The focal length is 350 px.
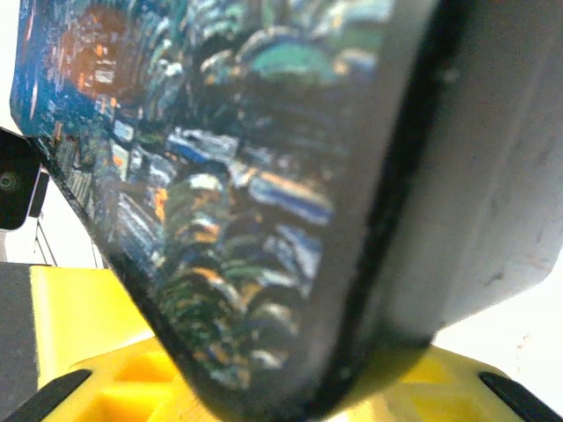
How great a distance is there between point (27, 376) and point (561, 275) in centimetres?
13.5

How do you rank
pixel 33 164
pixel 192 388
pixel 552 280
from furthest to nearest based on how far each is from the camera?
pixel 33 164 > pixel 552 280 > pixel 192 388

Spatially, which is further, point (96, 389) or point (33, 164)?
point (33, 164)

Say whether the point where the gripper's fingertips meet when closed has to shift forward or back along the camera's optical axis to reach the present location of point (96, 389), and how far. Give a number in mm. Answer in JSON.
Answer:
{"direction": "back", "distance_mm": 35}

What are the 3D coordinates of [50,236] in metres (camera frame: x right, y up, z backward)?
(-0.365, -0.042, -0.547)

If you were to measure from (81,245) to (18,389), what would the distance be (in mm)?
352

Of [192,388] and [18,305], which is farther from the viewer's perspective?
[18,305]

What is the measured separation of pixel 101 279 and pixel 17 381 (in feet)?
0.105

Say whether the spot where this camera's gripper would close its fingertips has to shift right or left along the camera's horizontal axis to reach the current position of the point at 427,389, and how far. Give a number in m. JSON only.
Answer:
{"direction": "right", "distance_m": 0.024}

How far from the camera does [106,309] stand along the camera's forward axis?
0.099 metres

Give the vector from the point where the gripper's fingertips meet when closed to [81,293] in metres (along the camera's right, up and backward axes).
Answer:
(-0.058, 0.010, -0.004)

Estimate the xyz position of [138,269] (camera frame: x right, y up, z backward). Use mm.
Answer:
(-27, -11, -66)

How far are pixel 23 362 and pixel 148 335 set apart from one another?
31mm

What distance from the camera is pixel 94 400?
5.7cm

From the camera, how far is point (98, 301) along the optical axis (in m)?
0.099

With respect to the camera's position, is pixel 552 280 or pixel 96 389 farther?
pixel 552 280

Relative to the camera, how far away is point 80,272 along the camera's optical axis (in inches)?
3.93

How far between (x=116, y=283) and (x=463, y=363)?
0.304 feet

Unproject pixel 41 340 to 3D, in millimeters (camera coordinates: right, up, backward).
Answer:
(-63, -35, -91)

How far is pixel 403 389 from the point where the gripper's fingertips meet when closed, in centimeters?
4.0

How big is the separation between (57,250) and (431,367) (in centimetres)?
56.2

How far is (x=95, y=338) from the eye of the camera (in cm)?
9.6

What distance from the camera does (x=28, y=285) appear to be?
0.096m

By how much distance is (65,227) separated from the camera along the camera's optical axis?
1.539 feet

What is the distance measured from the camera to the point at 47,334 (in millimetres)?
91

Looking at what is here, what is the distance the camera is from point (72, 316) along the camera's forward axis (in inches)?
3.74

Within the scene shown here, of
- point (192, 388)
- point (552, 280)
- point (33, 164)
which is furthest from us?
point (33, 164)
